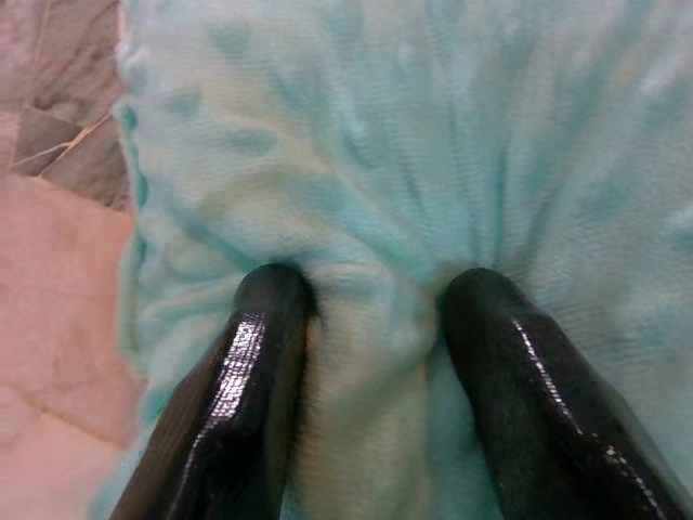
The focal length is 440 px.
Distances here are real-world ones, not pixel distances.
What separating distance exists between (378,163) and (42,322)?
503 mm

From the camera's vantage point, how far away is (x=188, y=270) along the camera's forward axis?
104mm

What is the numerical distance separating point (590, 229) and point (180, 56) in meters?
0.103

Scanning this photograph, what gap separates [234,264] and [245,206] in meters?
0.013

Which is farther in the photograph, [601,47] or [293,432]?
[601,47]

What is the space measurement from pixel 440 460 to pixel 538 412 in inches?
0.98

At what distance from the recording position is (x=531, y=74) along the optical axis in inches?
3.95

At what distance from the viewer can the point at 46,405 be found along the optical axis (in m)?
0.427

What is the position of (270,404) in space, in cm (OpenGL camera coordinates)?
(-1.1, -2.0, -6.1)

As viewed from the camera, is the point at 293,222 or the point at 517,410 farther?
the point at 293,222

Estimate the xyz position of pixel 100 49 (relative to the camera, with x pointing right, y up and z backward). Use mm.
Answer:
(-397, 337, -694)

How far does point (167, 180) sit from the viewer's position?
0.104 m

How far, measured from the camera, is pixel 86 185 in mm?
551

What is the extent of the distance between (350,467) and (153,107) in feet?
0.307

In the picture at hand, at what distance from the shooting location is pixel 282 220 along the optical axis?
0.093m

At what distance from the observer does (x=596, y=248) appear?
0.091 meters

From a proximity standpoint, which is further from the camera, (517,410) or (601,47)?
(601,47)

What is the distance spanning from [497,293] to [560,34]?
0.064m

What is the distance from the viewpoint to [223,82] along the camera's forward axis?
0.103m

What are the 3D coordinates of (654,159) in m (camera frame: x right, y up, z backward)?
(0.062, 0.021, -0.090)

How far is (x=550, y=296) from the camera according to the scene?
93mm
